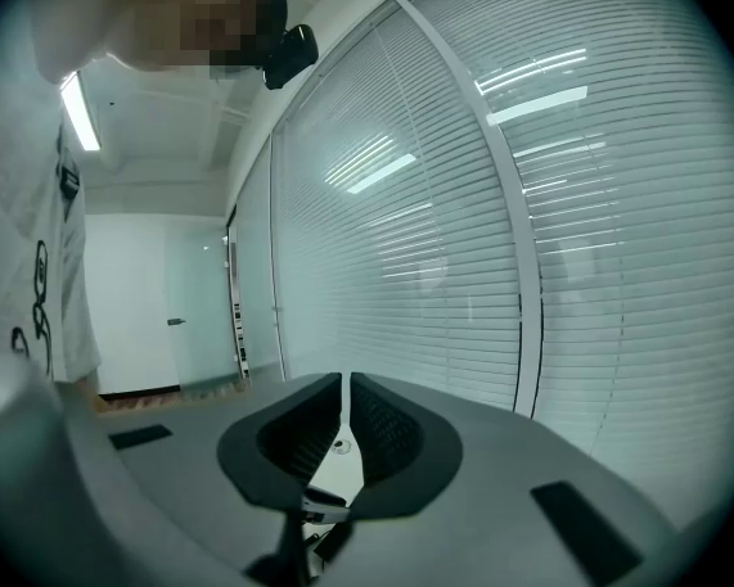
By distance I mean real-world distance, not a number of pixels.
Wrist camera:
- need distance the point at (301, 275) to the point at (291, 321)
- About 28.1 cm, straight-line.
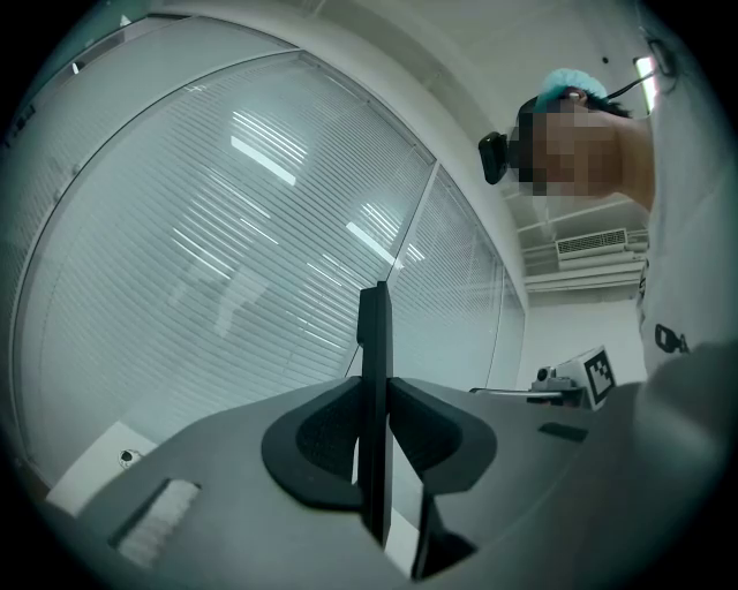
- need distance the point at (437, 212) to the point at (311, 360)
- About 94.9 cm, straight-line.
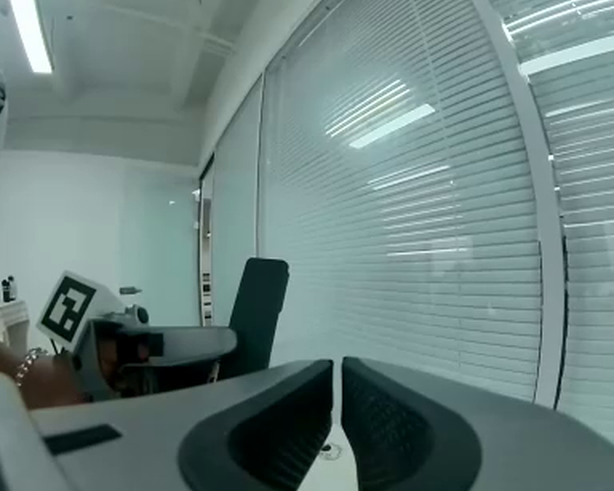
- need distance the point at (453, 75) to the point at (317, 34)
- About 81.9 cm, straight-line.
